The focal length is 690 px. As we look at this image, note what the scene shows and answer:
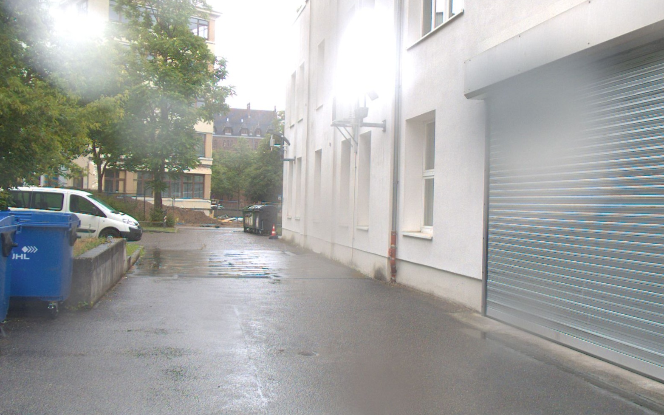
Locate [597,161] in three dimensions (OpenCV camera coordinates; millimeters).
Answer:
(3022, -499, 7892)

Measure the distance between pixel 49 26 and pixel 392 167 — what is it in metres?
7.39

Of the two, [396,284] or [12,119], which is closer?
[12,119]

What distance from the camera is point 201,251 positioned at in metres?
22.0

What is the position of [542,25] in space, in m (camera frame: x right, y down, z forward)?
(2.57, -2.12, 8.42)

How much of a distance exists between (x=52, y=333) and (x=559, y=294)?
20.4 feet

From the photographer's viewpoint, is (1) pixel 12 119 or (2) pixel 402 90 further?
(2) pixel 402 90

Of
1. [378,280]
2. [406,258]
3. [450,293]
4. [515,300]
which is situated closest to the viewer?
[515,300]

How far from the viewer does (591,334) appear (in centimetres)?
794

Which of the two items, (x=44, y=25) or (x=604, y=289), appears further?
(x=44, y=25)

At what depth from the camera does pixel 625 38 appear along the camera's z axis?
22.6 feet

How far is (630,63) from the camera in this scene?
288 inches

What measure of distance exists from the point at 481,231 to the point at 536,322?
200 centimetres

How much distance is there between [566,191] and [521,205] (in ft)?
3.53

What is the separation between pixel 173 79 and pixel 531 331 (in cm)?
3266

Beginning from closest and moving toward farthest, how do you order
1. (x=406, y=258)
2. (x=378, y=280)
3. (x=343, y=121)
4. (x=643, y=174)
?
1. (x=643, y=174)
2. (x=406, y=258)
3. (x=378, y=280)
4. (x=343, y=121)

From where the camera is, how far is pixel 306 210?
2458 cm

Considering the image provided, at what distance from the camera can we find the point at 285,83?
30524mm

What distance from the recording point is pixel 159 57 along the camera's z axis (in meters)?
38.5

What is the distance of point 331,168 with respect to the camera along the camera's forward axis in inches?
809

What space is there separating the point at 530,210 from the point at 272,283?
6495 millimetres

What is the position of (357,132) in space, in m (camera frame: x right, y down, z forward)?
(0.65, -1.85, 17.83)

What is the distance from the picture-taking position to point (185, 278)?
14.8m
